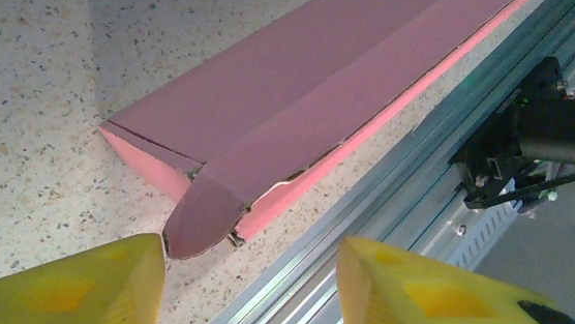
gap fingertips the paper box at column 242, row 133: 3.9 centimeters
